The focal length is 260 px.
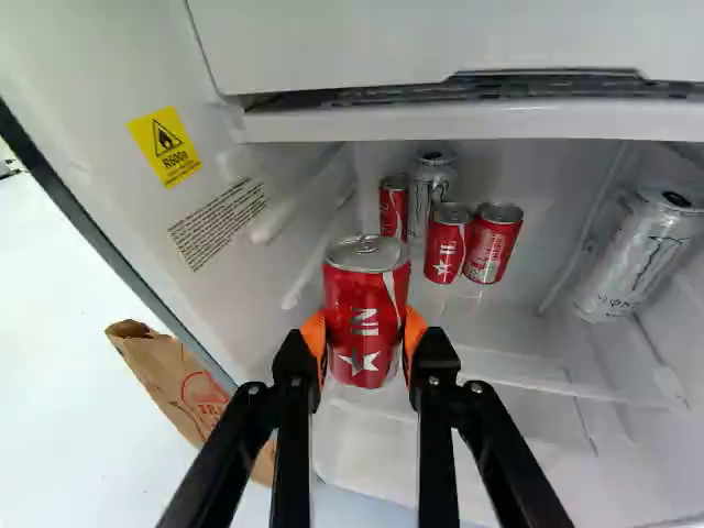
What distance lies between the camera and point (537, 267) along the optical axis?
0.48 m

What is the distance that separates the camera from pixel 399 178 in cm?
41.4

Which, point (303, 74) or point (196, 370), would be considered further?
point (196, 370)

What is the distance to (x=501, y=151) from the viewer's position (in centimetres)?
38.7

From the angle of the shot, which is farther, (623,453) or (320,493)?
(320,493)

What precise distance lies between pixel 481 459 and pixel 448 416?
0.071 feet

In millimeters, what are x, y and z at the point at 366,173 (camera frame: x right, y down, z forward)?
(6, -173, 443)

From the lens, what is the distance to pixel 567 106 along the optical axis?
0.396ft

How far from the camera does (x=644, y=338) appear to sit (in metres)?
0.30

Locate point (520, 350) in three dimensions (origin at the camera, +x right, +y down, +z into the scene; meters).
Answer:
(0.277, 0.131, 0.461)

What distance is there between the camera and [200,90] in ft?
0.47

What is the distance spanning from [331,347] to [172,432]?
728mm

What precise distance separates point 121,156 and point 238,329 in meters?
0.13

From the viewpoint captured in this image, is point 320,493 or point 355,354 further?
point 320,493

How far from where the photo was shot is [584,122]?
0.411 ft

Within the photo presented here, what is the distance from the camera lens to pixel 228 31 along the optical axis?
0.12 meters

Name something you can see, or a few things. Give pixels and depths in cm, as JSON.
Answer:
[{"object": "red can", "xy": [365, 314], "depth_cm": 17.1}, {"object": "ledge", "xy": [440, 123], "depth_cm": 13.6}, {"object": "big silver can", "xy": [637, 254], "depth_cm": 25.3}]

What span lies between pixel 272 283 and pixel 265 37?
0.17 meters
